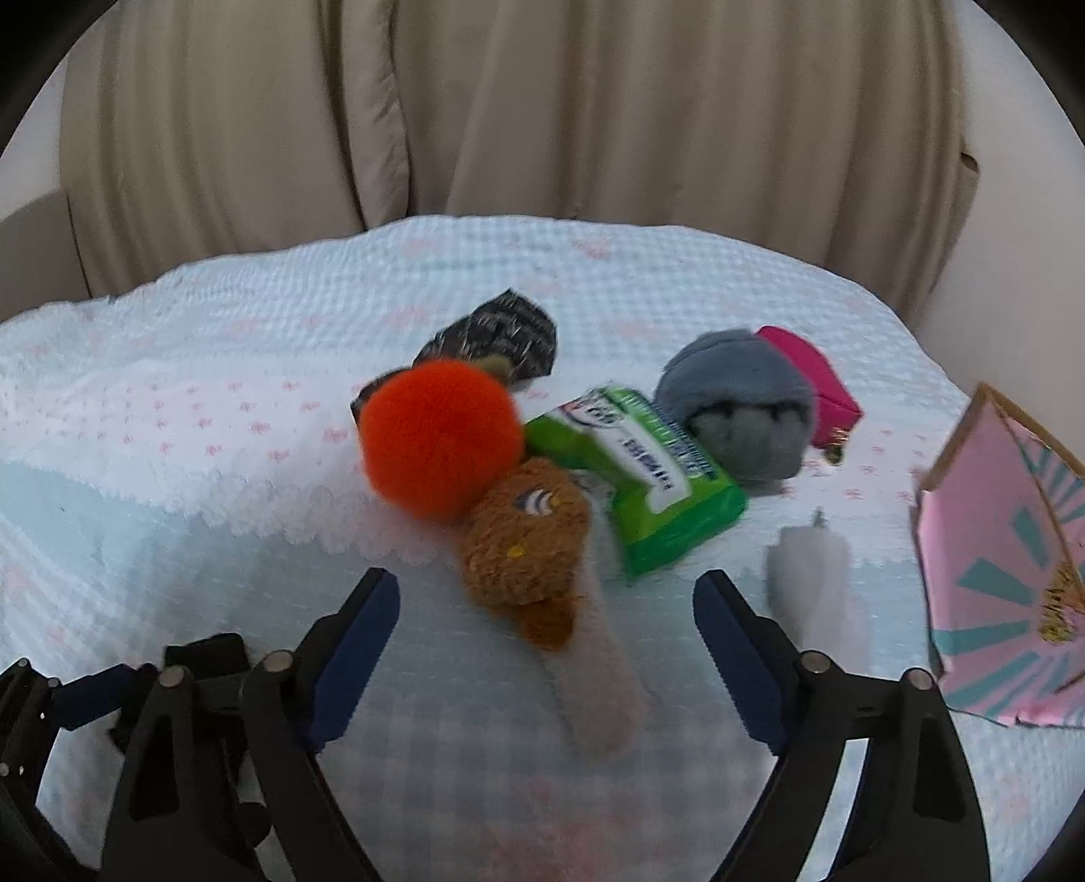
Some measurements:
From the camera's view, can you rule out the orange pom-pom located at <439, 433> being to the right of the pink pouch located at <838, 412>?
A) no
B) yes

B) yes

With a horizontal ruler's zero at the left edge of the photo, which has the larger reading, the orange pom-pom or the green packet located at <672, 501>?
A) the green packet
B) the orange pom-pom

A) the green packet

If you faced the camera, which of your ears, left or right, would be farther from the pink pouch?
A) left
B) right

B) right

